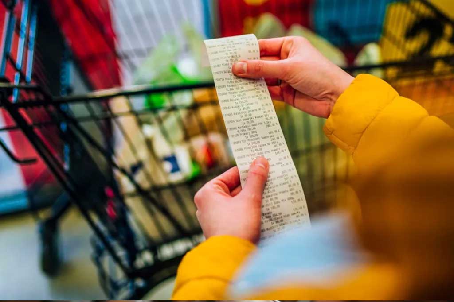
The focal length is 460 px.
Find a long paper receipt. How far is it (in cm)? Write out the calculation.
Location: (257, 134)
Opposite edges: (223, 38), (290, 228)
Span in the image = √((290 - 223)² + (228 - 38)²) = 201 px
Physical span ≈ 22.5 cm
Depth = focal length × physical span / span in the image = 460 × 22.5 / 201 = 51.5 cm
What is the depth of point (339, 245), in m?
0.337
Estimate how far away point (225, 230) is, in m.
0.441
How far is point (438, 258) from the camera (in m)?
0.299
